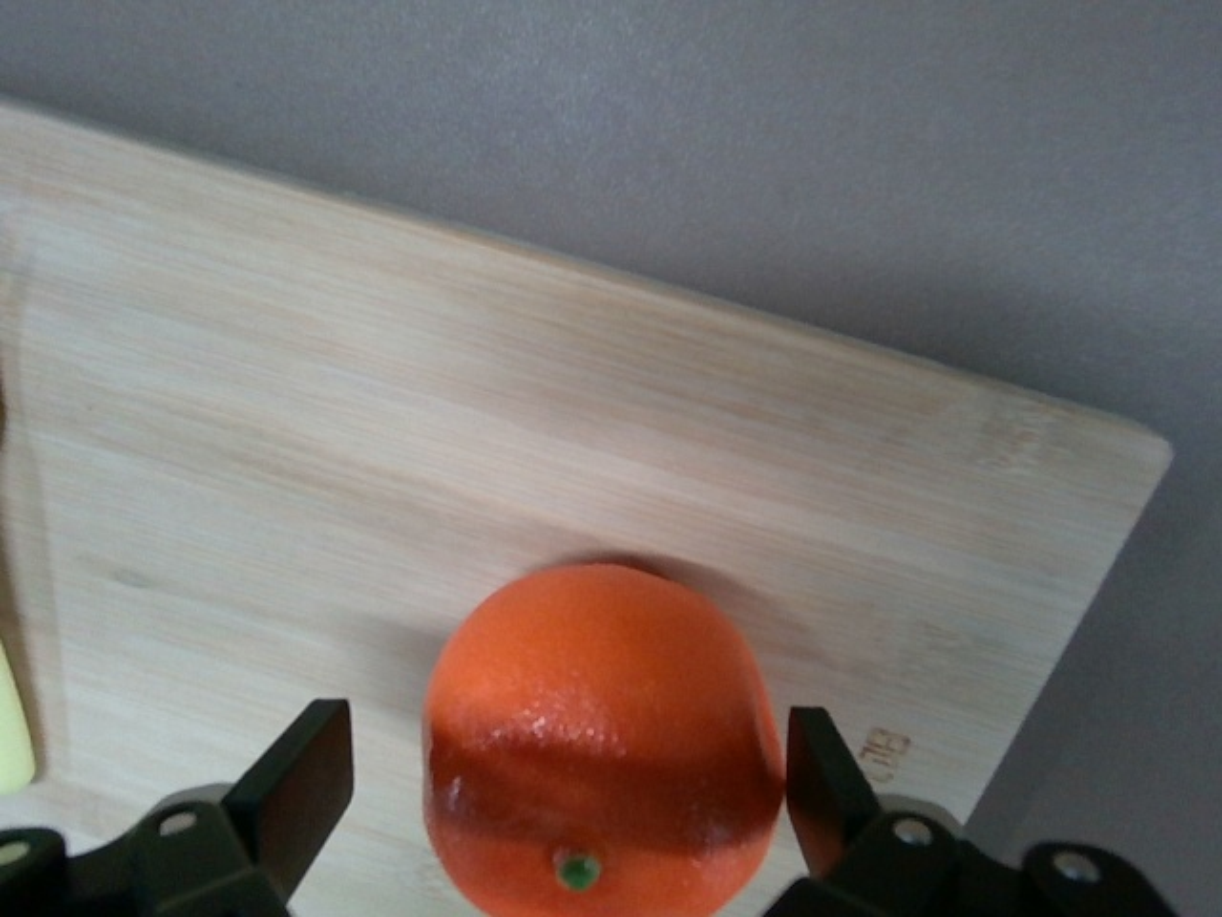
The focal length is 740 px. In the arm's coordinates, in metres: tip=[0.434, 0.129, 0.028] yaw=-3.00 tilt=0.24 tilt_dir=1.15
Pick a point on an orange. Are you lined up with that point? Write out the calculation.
Orange: pixel (602, 734)
Going straight down, the gripper lands at: (570, 746)
Offset right in the image ~ 0.011 m
Offset up in the image ~ 0.024 m
Image right, in the arm's axes = (cos(yaw), sin(yaw)) = (cos(-3.00), sin(-3.00)) = (-0.990, -0.141)
Image up, in the arm's axes = (-sin(yaw), cos(yaw)) = (0.141, -0.990)
Move = offset right * image right + offset up * image up = 0.011 * (-0.990, -0.141) + 0.024 * (0.141, -0.990) = (-0.008, -0.025) m
New position = tip + move = (0.434, 0.129) + (-0.008, -0.025) = (0.426, 0.104) m
Distance to move = sqrt((-0.008)**2 + (-0.025)**2) = 0.026 m
Lined up (within 0.02 m)? 0.026 >= 0.02, so no
